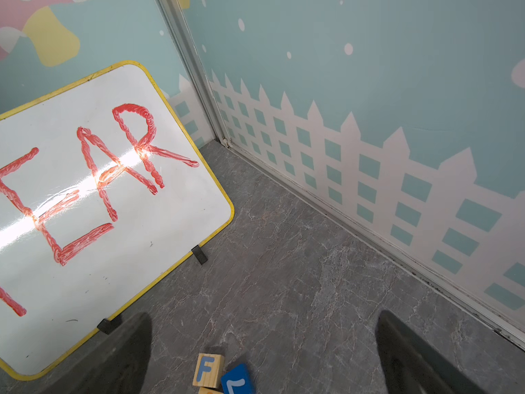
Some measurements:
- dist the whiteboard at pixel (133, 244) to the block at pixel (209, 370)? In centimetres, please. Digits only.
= 19.7
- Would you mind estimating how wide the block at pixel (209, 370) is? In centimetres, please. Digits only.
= 3.3
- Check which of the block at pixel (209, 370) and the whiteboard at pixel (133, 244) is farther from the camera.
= whiteboard
